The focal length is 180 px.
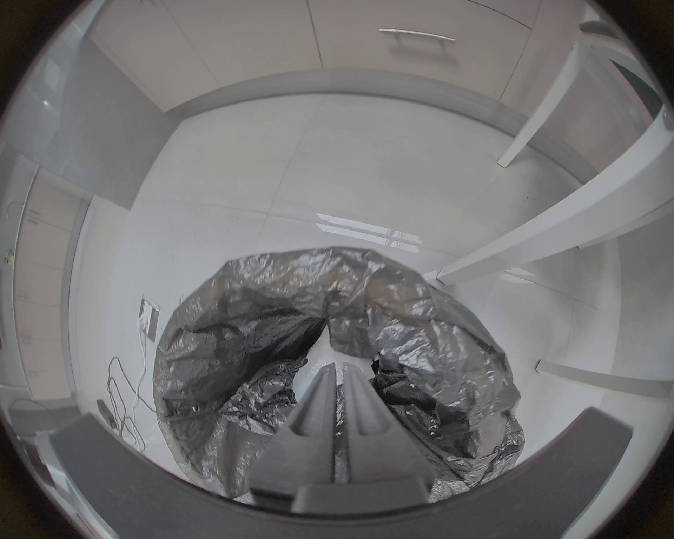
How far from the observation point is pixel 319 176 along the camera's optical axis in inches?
14.86

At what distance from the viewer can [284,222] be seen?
0.37 m

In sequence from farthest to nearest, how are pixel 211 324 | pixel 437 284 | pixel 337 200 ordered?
pixel 337 200 > pixel 437 284 > pixel 211 324

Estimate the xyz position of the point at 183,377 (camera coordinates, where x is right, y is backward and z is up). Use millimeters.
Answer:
(-106, -90, -73)

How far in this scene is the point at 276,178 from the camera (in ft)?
1.29

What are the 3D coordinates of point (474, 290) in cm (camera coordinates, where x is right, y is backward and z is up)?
(26.2, -29.5, -3.9)

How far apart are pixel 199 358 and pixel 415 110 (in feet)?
2.16

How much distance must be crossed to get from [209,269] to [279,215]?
213 mm

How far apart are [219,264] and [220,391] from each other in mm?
328

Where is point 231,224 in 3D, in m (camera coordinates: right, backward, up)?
(-0.249, -0.388, 0.109)

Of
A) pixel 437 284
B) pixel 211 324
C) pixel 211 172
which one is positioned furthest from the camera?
pixel 211 172

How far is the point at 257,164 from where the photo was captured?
411mm

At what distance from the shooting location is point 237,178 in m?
0.41

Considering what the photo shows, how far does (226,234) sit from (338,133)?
0.37 metres

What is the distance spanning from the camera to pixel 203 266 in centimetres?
38.0

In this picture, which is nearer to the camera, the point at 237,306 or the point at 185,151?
the point at 237,306

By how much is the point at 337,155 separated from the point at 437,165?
0.766ft

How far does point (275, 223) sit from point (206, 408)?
340mm

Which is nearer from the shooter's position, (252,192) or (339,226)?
(339,226)

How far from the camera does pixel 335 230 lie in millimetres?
350

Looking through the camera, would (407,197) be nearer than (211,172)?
Yes

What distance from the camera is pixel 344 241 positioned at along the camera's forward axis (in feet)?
1.13

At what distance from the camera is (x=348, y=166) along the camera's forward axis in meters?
0.37
